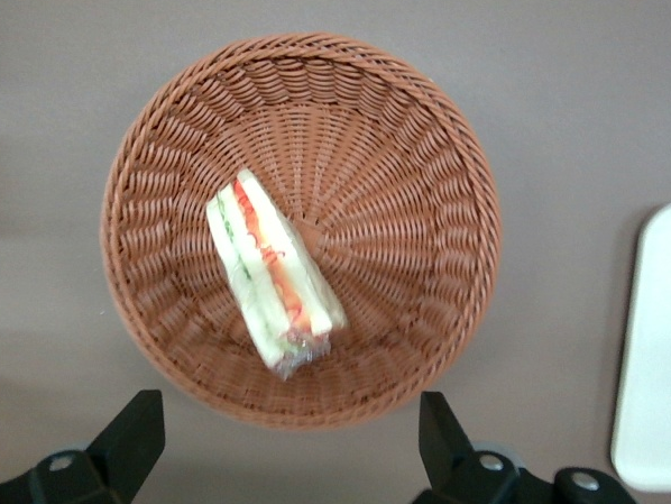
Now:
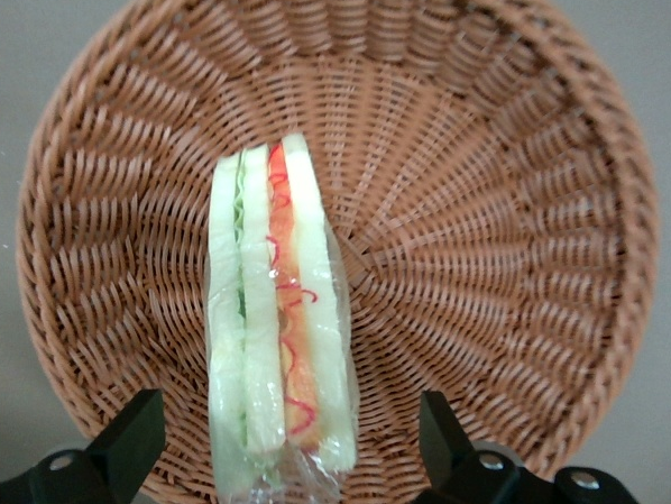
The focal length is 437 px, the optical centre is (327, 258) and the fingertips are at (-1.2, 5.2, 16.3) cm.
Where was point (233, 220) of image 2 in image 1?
[227, 233]
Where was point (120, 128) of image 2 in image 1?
[143, 209]
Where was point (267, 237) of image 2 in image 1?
[247, 233]
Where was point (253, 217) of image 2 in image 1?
[236, 226]
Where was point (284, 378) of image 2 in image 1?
[281, 299]
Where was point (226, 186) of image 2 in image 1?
[215, 217]
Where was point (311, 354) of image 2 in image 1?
[289, 280]
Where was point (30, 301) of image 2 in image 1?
[132, 329]
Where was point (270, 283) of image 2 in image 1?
[258, 256]
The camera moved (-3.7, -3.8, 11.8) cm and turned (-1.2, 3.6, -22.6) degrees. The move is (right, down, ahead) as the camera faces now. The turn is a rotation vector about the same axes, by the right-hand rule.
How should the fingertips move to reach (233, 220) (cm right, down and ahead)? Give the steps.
Match in image 1: (227, 233)
Lens distortion: small
Without the rotation = (227, 233) rotated by (1.2, -3.6, 22.6) degrees = (218, 181)
Parallax in y = 181 - 220 = -39 px
Pixels from centre = 181 - 258 = -77 px
Depth = (focal length · move down - pixels from centre · move ahead) / parallax = (437 · (-3.8) - (-77) · 11.8) / (-39) = (-1660.6 - (-908.6)) / (-39) = -752 / (-39) = 19.3 cm
Right of the camera = (x - centre x) · depth / focal length = (233 - 327) · 19.3 / 437 = -4.2 cm
Down from the camera = (y - centre y) · depth / focal length = (220 - 258) · 19.3 / 437 = -1.7 cm
From the fingertips = (right, down, depth) - fingertips = (-4.2, -1.7, 19.3) - (-1.2, 5.2, 16.3) = (-3.0, -6.9, 3.0) cm
Between the fingers? no
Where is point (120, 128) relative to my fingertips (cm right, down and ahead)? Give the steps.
Match in image 1: (143, 209)
Lens distortion: small
Without the rotation = (143, 209) rotated by (1.2, -3.6, 22.6) degrees = (146, 124)
Parallax in x = 146 - 120 = 26 px
Pixels from centre = 146 - 327 = -181 px
Depth = (focal length · move right - pixels from centre · move ahead) / parallax = (437 · (-3.7) - (-181) · 11.8) / 26 = (-1616.9 - (-2135.8)) / 26 = 518.9 / 26 = 20.0 cm
Right of the camera = (x - centre x) · depth / focal length = (120 - 327) · 20.0 / 437 = -9.5 cm
Down from the camera = (y - centre y) · depth / focal length = (128 - 258) · 20.0 / 437 = -5.9 cm
From the fingertips = (right, down, depth) - fingertips = (-9.5, -5.9, 20.0) - (-1.2, 5.2, 16.3) = (-8.3, -11.1, 3.7) cm
Between the fingers? no
